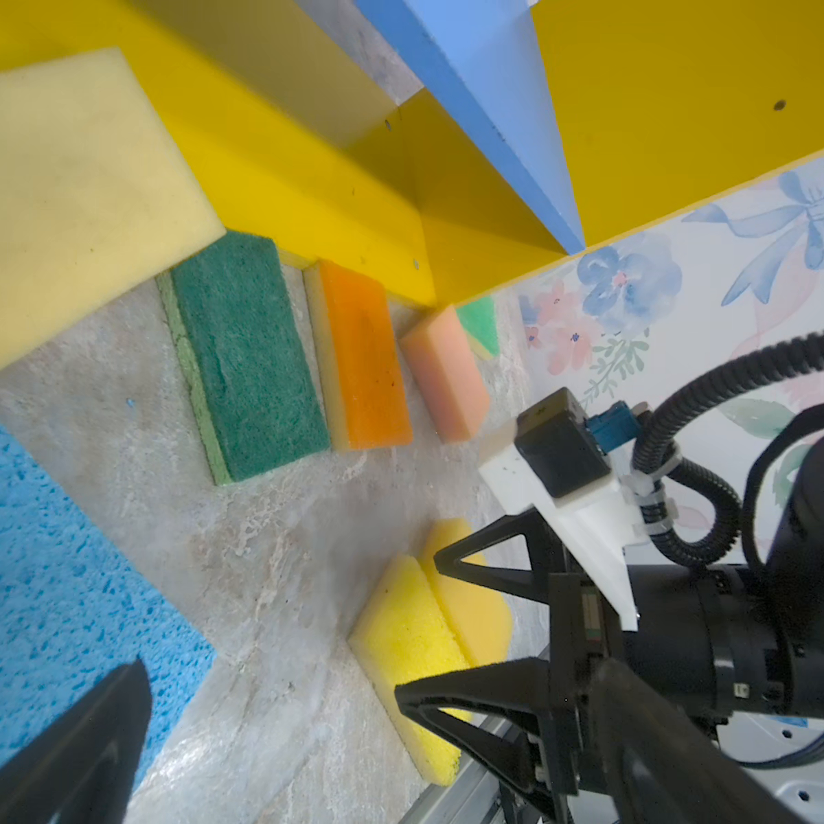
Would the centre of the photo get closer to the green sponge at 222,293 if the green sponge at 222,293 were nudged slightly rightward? yes
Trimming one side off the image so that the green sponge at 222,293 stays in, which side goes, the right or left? right
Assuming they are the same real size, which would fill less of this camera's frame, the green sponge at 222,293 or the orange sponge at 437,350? the orange sponge
